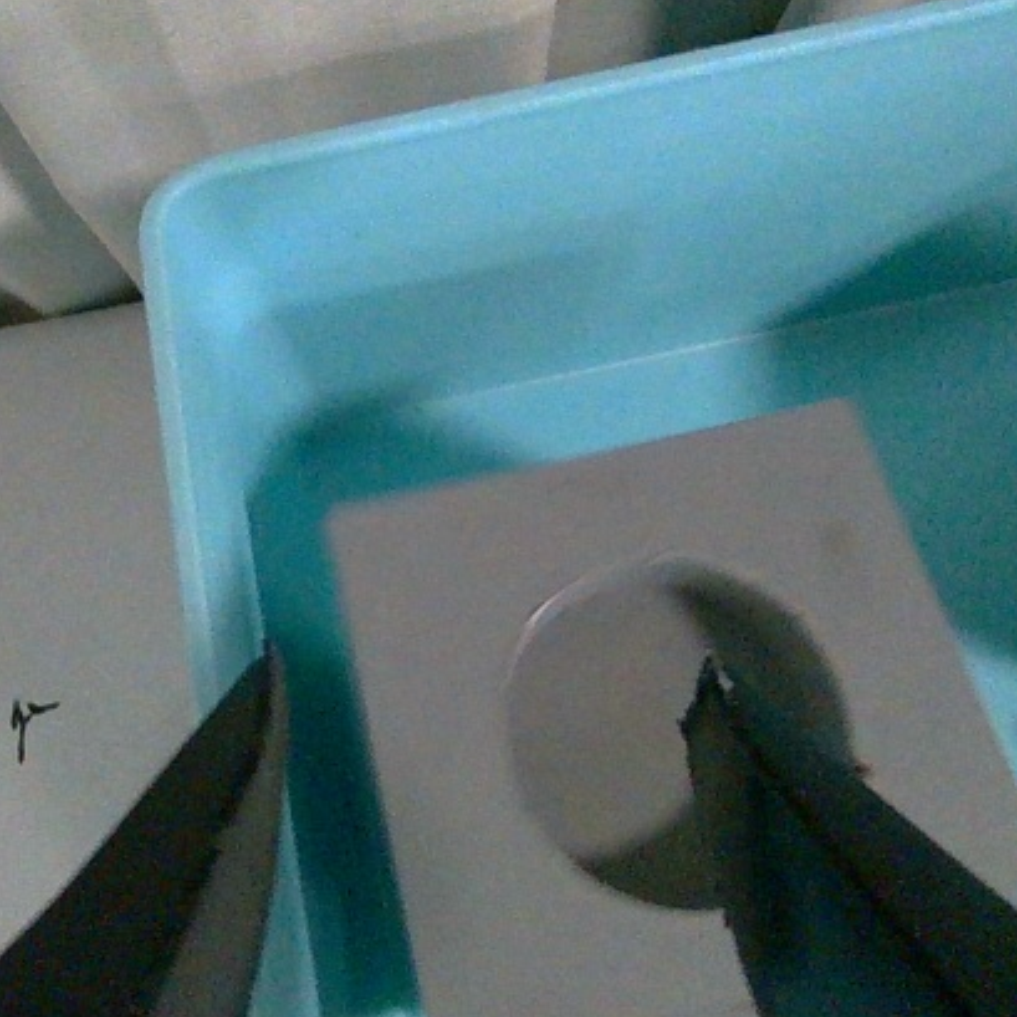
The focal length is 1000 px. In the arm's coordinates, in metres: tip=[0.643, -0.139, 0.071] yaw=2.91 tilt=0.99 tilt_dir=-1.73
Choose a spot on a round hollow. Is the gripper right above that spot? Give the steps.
Round hollow: pixel (612, 652)
Spot straight below the gripper: (464, 757)
Gap right in the picture ≈ 0.023 m
Gap up in the picture ≈ 0.016 m
Picture right, in the arm's axes = (cos(yaw), sin(yaw)) = (cos(2.91), sin(2.91)) = (-0.973, 0.230)
Picture up, in the arm's axes = (-sin(yaw), cos(yaw)) = (-0.230, -0.973)
Move = gap right × picture right + gap up × picture up = 0.023 × (-0.973, 0.230) + 0.016 × (-0.230, -0.973) = (-0.026, -0.010) m
Target = tip + move = (0.643, -0.139) + (-0.026, -0.010) = (0.617, -0.149) m
Length of the move = √((-0.026)² + (-0.010)²) = 0.028 m
Lined up (within 0.02 m)? 0.028 ≥ 0.02, so no
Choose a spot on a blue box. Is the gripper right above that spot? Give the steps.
Blue box: pixel (906, 212)
Spot straight below the gripper: (464, 757)
Gap right in the picture ≈ 0.102 m
Gap up in the picture ≈ 0.123 m
Picture right, in the arm's axes = (cos(yaw), sin(yaw)) = (cos(2.91), sin(2.91)) = (-0.973, 0.230)
Picture up, in the arm's axes = (-sin(yaw), cos(yaw)) = (-0.230, -0.973)
Move = gap right × picture right + gap up × picture up = 0.102 × (-0.973, 0.230) + 0.123 × (-0.230, -0.973) = (-0.128, -0.096) m
Target = tip + move = (0.643, -0.139) + (-0.128, -0.096) = (0.515, -0.235) m
Length of the move = √((-0.128)² + (-0.096)²) = 0.160 m
Lined up (within 0.02 m)? 0.160 ≥ 0.02, so no
